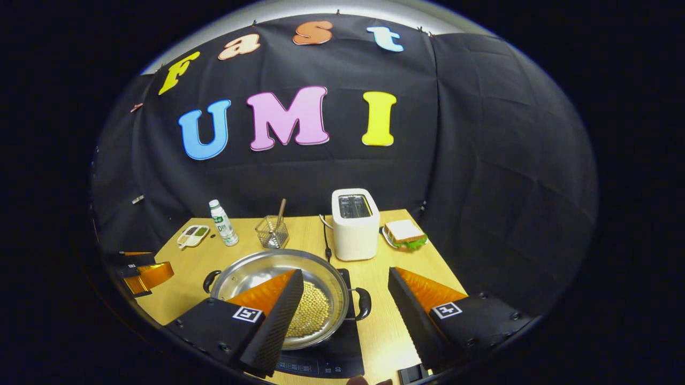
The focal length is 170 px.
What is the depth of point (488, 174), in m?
0.626
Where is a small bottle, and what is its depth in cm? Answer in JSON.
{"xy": [229, 237], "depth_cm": 54.0}
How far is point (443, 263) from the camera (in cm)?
42.6
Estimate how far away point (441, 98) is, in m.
0.716
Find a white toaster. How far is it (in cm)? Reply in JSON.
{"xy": [353, 205], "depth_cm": 53.2}
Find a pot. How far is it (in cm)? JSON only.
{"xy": [267, 263], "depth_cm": 36.4}
